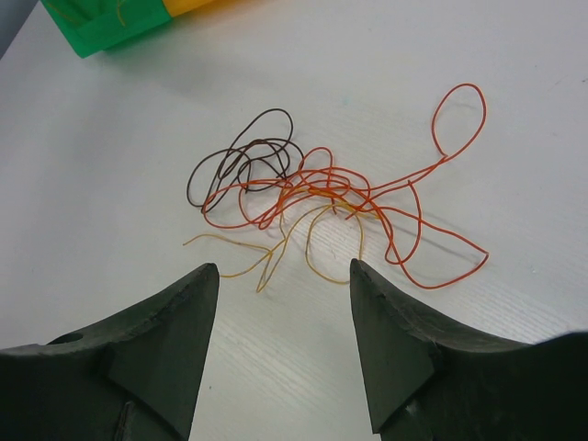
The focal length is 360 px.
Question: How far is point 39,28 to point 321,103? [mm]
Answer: 419 millimetres

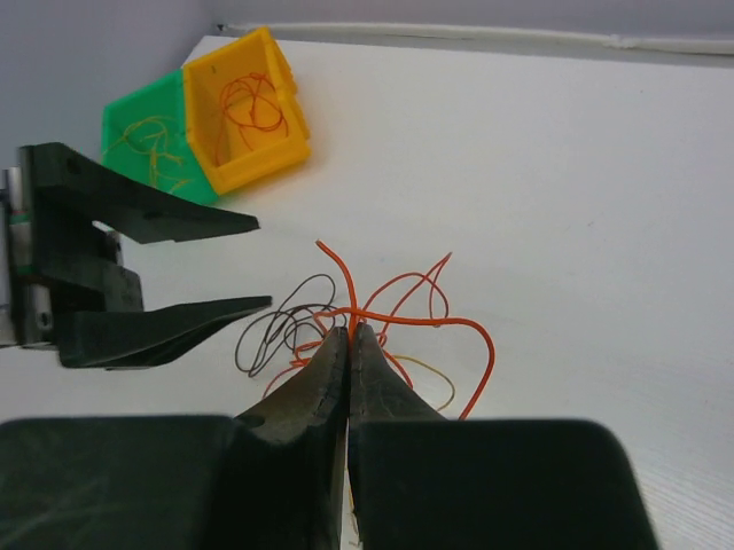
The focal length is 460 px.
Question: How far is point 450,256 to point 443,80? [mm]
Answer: 232 millimetres

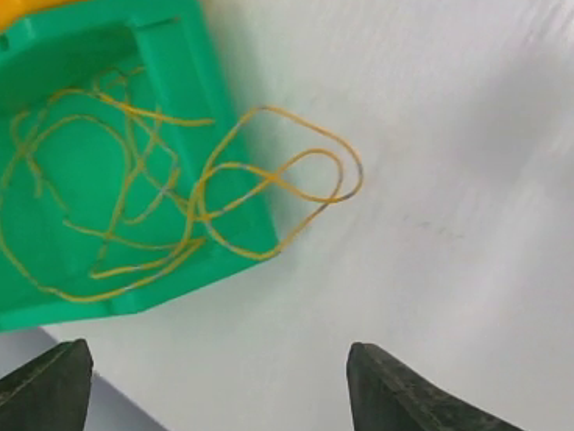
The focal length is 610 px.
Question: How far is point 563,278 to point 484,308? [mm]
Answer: 32 millimetres

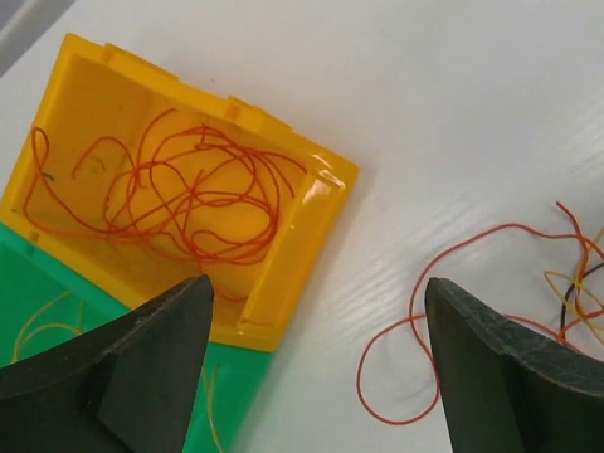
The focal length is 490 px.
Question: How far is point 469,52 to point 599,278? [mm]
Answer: 145 millimetres

